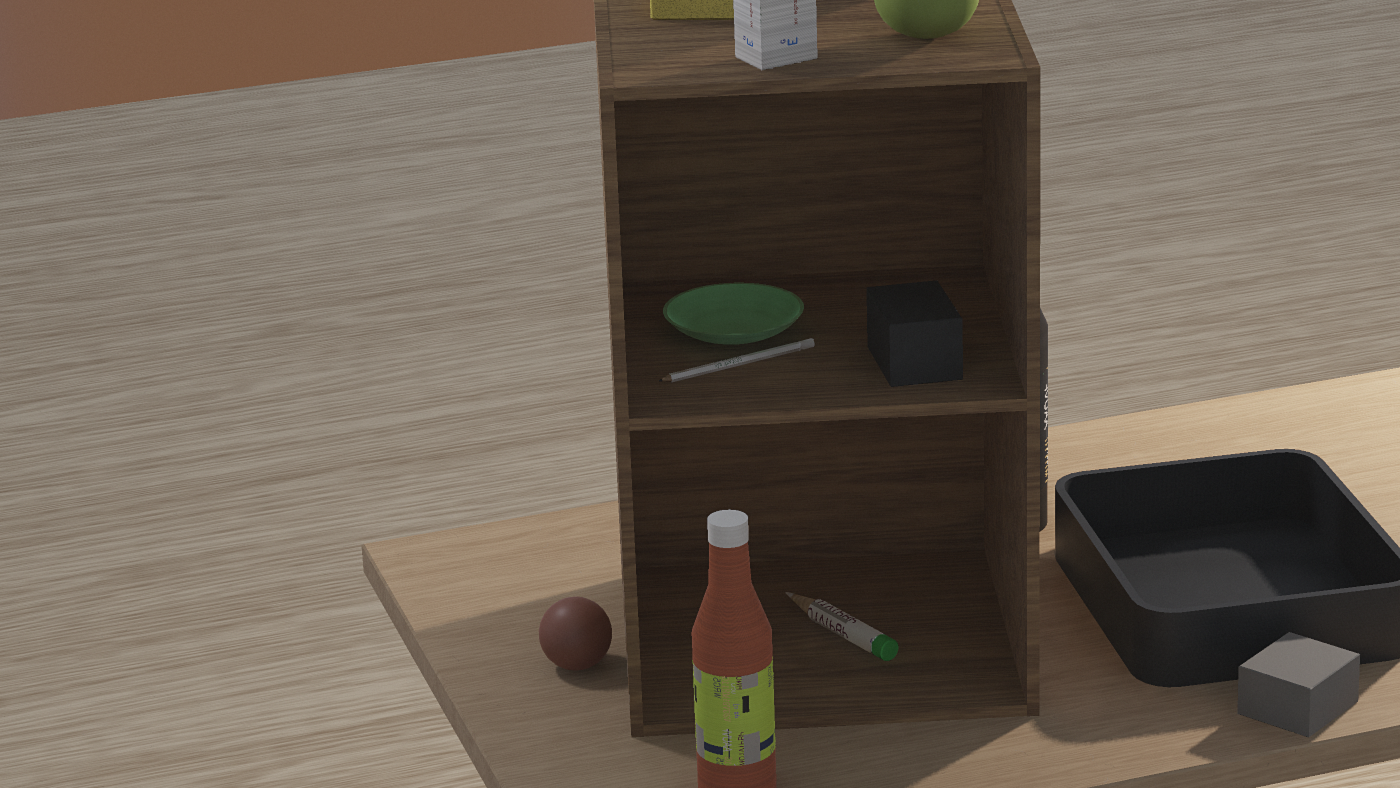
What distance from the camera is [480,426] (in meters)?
5.659

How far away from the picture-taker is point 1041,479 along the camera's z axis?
3136mm

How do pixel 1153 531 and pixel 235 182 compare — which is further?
pixel 235 182

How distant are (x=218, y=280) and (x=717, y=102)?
11.354 ft

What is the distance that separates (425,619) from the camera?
303.9 centimetres

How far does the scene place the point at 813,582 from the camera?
305.6 centimetres

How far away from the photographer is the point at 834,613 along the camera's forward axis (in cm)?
296.0

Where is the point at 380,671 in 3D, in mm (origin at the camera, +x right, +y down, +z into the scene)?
(-435, 378, 4904)

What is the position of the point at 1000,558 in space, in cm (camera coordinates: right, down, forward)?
(24.8, 13.6, 297.8)

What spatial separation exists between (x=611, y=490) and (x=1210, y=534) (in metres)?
2.362

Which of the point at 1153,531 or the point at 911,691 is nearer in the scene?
the point at 911,691

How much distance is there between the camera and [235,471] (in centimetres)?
553.4

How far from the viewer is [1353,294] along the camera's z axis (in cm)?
603.9

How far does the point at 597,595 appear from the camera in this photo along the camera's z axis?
307.0 centimetres

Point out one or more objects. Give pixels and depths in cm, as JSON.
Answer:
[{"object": "pencil", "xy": [738, 360], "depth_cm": 281.4}, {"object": "marker", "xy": [847, 627], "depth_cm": 294.3}]

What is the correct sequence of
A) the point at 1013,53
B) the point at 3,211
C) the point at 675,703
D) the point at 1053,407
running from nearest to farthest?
the point at 1013,53, the point at 675,703, the point at 1053,407, the point at 3,211

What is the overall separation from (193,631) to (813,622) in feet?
7.233

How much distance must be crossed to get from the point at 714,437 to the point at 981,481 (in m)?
0.233
